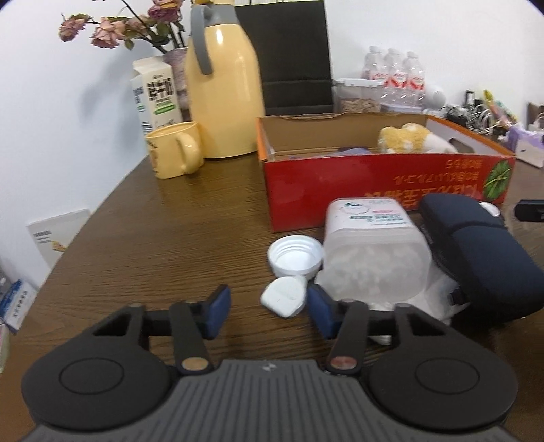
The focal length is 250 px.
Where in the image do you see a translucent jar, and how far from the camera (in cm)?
[374, 251], 13.0 cm

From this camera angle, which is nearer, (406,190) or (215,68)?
(406,190)

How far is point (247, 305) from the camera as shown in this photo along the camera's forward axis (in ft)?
0.568

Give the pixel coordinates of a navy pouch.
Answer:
[476,258]

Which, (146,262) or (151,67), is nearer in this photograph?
(146,262)

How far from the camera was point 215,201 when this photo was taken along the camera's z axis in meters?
0.309

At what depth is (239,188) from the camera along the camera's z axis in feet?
1.089

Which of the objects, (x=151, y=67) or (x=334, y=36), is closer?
(x=151, y=67)

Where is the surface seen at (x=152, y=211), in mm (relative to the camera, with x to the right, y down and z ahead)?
(-155, -21, 309)

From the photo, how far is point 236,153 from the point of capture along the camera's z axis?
1.440ft

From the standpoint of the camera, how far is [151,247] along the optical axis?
0.244 m

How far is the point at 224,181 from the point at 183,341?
0.308 metres

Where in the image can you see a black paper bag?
[292, 57]

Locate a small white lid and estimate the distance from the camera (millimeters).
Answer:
(282, 301), 159 millimeters

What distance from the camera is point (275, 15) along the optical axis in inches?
16.34

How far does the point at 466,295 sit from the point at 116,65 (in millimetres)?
844

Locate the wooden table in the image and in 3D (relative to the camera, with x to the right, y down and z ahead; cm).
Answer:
(153, 244), at (-12.3, 1.8, 24.7)

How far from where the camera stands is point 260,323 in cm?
15.9

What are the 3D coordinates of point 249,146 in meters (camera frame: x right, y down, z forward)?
(-0.038, -0.145, 0.440)

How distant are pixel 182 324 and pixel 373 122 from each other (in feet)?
1.441

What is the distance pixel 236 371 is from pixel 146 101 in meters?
0.529

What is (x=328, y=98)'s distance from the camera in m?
0.524

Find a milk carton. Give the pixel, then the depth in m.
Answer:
[156,95], 0.432 m
